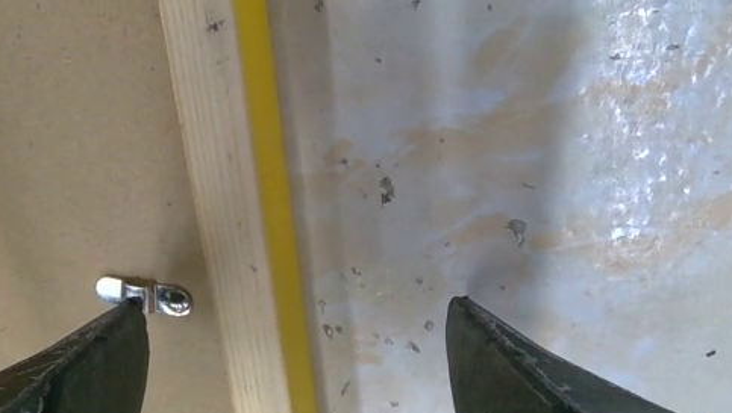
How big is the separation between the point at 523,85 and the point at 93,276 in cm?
11.4

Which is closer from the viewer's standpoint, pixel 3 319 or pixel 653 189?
pixel 653 189

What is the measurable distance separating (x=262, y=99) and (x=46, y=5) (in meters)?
0.054

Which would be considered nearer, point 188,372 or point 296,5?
point 296,5

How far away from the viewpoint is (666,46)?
129 millimetres

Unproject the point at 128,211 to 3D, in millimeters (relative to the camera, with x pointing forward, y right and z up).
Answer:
(156, -58, -1)

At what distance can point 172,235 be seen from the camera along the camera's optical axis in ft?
0.515

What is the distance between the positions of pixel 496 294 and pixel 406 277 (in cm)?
2.1

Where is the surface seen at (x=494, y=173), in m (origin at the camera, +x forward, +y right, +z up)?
(0.142, 0.027, 0.007)

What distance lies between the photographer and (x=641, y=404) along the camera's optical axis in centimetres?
9.2

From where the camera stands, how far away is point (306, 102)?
0.463ft

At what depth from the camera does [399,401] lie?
16.9 cm

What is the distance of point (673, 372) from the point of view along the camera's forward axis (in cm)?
15.5

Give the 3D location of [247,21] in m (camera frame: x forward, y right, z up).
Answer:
(0.129, -0.024, 0.036)

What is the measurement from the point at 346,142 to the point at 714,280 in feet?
0.277

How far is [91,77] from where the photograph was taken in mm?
145

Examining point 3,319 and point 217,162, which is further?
point 3,319

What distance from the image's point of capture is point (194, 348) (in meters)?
0.166

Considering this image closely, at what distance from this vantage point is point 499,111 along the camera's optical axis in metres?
0.137

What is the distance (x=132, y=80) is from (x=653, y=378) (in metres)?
0.138
